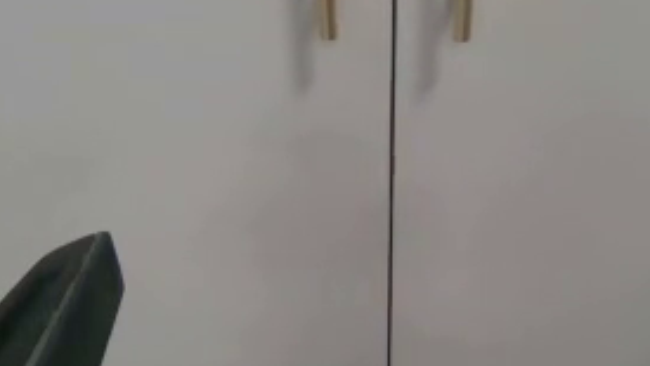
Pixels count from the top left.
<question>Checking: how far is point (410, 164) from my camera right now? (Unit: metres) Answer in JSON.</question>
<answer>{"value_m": 0.510}</answer>
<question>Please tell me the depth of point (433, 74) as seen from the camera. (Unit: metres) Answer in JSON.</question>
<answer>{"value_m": 0.475}</answer>
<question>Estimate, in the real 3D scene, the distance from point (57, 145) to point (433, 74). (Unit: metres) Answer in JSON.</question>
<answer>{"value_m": 0.243}</answer>
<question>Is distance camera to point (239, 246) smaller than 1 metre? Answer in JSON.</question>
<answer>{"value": true}</answer>
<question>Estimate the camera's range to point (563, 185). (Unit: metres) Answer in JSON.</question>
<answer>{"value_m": 0.513}</answer>
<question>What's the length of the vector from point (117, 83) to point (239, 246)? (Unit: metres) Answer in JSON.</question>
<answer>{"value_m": 0.139}</answer>
